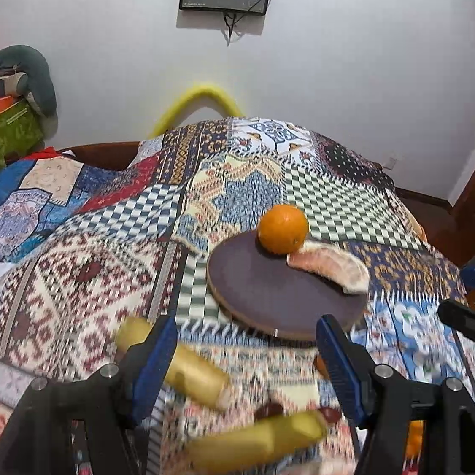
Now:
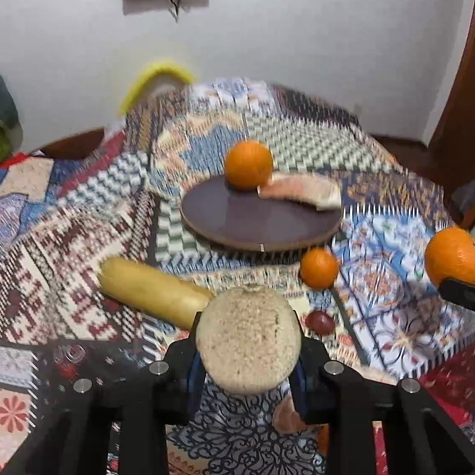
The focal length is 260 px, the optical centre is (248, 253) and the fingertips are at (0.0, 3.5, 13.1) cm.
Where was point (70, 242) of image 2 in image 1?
[88, 282]
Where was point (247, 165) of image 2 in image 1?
[282, 234]
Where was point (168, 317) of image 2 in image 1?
[181, 388]
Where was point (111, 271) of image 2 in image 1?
[128, 329]
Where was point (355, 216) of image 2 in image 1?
[379, 302]
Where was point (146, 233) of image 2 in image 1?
[168, 289]
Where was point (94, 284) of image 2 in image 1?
[108, 334]
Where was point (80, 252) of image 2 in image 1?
[97, 296]
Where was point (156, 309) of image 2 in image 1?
[171, 380]
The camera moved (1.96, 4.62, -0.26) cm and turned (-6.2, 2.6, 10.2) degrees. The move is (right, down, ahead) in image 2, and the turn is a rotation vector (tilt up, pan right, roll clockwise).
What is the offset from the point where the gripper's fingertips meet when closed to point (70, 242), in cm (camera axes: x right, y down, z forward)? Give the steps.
Match in image 1: (88, 282)
Lens distortion: too large to triangulate
Depth ≈ 23.7 cm
Right of the camera ≈ -19.5 cm
Down from the camera ≈ -1.2 cm
Offset = (right, down, depth) − fingertips = (-19.5, -1.2, 23.7) − (0.0, 3.5, 13.1) = (-19.5, -4.7, 10.6) cm
Would closing now pinch that exact spot? no
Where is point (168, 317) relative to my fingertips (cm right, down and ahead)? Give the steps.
Match in image 1: (181, 388)
Lens distortion: too large to triangulate
Depth ≈ 19.1 cm
Right of the camera ≈ -6.2 cm
Down from the camera ≈ 5.0 cm
Offset = (right, down, depth) − fingertips = (-6.2, 5.0, 19.1) − (0.0, 3.5, 13.1) = (-6.2, 1.5, 6.0) cm
Would closing now pinch that exact spot? no
